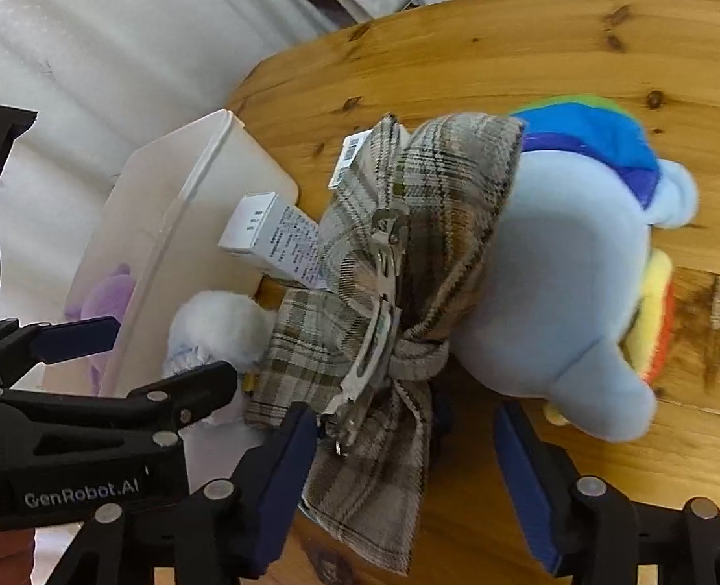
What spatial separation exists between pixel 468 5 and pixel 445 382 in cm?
32.4

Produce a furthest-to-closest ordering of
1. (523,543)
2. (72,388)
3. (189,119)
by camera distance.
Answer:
(189,119)
(72,388)
(523,543)

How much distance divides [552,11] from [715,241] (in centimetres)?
22.1

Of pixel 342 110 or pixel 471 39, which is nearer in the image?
pixel 471 39

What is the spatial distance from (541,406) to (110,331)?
0.802 ft

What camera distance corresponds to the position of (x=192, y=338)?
0.164 m

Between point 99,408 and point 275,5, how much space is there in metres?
0.688

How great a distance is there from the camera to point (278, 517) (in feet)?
0.251

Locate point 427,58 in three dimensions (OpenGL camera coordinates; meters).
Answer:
(0.049, 0.187, -0.279)

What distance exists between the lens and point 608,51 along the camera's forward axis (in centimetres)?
18.5

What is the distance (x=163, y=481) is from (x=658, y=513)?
118 millimetres

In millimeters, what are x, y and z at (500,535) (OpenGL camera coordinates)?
(54, -99, -134)

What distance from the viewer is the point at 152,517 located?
0.067 metres

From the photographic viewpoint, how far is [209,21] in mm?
493

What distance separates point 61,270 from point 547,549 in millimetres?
599

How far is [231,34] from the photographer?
52.6 centimetres

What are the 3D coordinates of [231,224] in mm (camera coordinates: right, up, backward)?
(-72, 38, -215)

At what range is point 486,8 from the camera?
10.63 inches

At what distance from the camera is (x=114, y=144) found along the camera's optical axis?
1.540ft

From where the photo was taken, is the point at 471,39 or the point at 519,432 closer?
the point at 519,432

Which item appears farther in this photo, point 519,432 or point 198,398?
point 198,398

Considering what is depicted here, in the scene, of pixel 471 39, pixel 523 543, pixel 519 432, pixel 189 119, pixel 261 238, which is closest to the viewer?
pixel 519 432

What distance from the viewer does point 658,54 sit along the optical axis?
0.533ft
